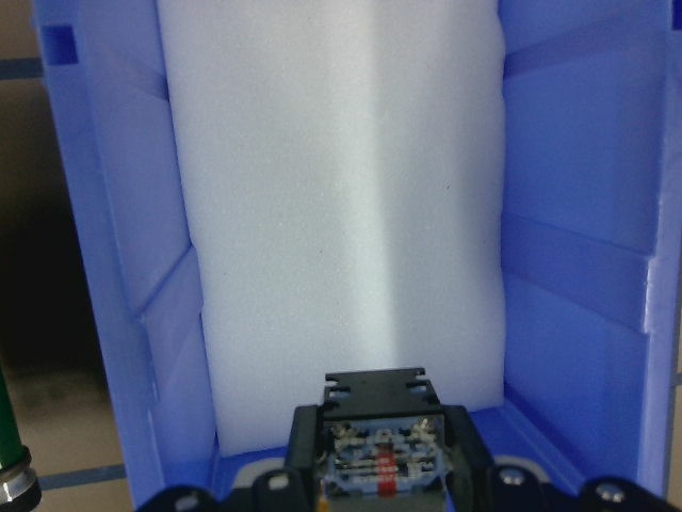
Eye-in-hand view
Where along the depth axis is point (526, 473), counting from the camera in centimeters? Leave out the unit.
Answer: 11.2
Where along the depth axis is point (86, 191), counting from the camera in centimeters? Leave out the unit.
Answer: 14.4
Where along the depth axis is point (23, 163), counting from the camera in centimeters? Leave out the unit.
Answer: 26.3
Where along the depth axis is point (539, 48), counting from the camera in centimeters? Leave out the unit.
Answer: 23.1
